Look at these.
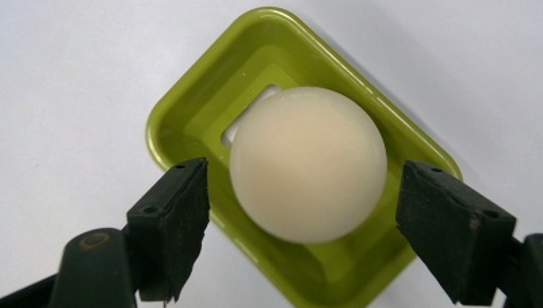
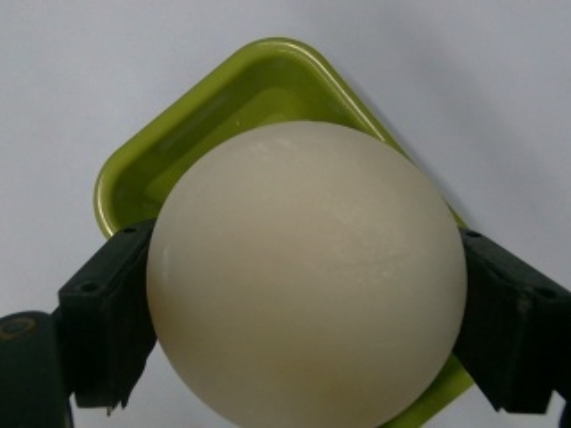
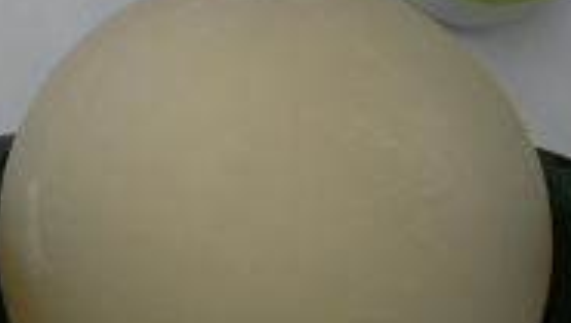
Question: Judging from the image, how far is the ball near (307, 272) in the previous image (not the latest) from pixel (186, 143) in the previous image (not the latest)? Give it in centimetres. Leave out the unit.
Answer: 8.2

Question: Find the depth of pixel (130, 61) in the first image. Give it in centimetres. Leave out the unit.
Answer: 17.5

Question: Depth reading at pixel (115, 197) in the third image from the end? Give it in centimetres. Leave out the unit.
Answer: 17.2

